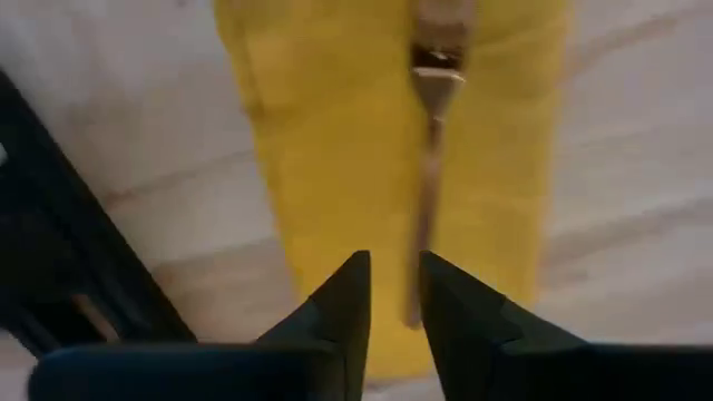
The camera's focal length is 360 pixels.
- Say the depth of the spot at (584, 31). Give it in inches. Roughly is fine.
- Approximately 6 inches
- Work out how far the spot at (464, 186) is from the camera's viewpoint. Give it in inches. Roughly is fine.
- Approximately 7 inches
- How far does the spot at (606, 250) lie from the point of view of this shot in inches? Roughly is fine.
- Approximately 7 inches
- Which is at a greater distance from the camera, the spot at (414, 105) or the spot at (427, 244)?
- The spot at (427, 244)
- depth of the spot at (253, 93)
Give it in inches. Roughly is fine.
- Approximately 6 inches
